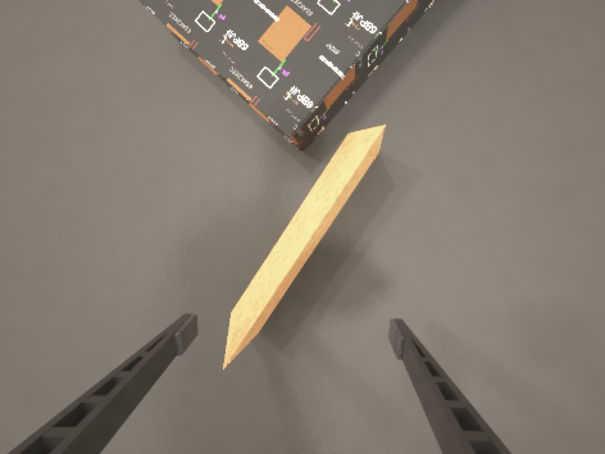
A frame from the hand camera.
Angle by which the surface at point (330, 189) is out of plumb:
27°
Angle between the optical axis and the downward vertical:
12°
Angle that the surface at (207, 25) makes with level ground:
0°
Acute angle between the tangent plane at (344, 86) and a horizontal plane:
89°
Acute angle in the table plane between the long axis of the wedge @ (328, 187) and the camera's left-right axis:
56°
